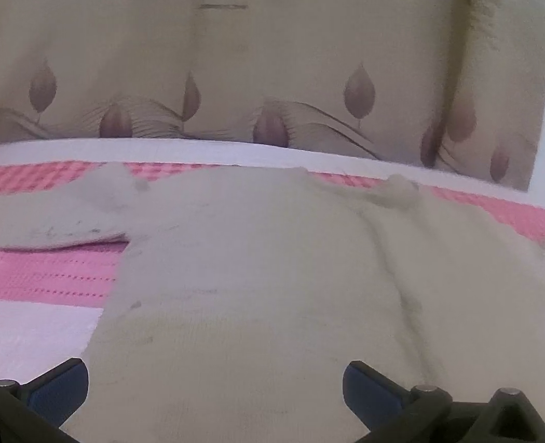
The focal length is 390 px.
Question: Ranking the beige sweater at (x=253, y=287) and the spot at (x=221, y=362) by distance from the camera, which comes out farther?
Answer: the beige sweater at (x=253, y=287)

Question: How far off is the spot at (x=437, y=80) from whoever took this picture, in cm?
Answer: 56.7 centimeters

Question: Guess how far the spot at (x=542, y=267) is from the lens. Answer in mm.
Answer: 370 millimeters

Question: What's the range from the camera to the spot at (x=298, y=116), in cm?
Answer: 59.5 centimeters

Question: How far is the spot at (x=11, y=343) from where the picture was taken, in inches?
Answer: 7.8 inches

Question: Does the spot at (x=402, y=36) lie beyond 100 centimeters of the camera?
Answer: no

